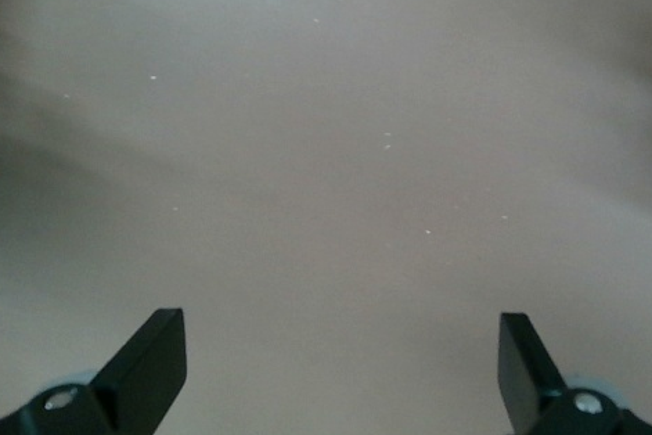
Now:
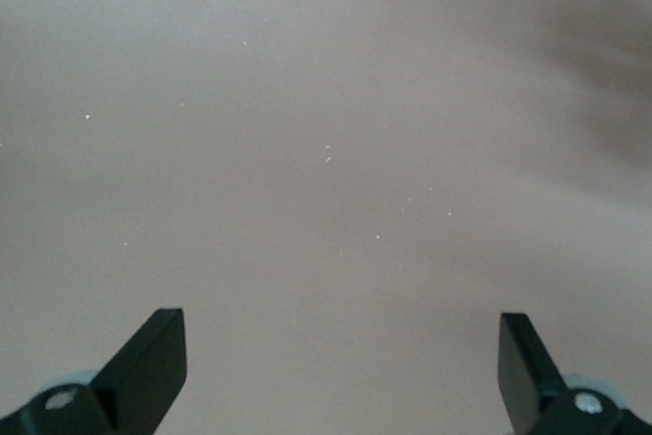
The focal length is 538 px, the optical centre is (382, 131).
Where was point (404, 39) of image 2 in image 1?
[479, 33]
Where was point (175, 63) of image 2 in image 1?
[245, 33]
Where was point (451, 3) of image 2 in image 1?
[532, 1]
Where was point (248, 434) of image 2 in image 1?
[274, 415]
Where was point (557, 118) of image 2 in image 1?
[628, 131]
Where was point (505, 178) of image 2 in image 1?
[568, 186]
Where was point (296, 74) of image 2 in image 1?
[365, 57]
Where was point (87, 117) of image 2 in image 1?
[153, 78]
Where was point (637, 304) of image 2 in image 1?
out of view
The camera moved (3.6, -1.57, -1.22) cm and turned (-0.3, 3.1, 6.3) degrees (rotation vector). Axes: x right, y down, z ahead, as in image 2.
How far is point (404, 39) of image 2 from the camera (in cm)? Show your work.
Match in image 1: (479, 33)
Lens distortion: small
Without the rotation = (479, 33) rotated by (0.3, -3.1, -6.3) degrees = (438, 22)
Disparity in x = 438 - 404 = 34 px
Pixels from centre = 438 - 382 = 56 px
Depth = (focal length * move right - pixels from centre * move ahead) / disparity = (538 * 3.6 - 56 * (-1.22)) / 34 = (1936.8 - (-68.32)) / 34 = 2005.12 / 34 = 59.0 cm
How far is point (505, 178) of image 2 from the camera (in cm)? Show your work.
Match in image 1: (568, 186)
Lens distortion: small
Without the rotation = (568, 186) rotated by (0.3, -3.1, -6.3) degrees = (541, 163)
Disparity in x = 541 - 505 = 36 px
Pixels from centre = 541 - 382 = 159 px
Depth = (focal length * move right - pixels from centre * move ahead) / disparity = (538 * 3.6 - 159 * (-1.22)) / 36 = (1936.8 - (-193.98)) / 36 = 2130.78 / 36 = 59.2 cm
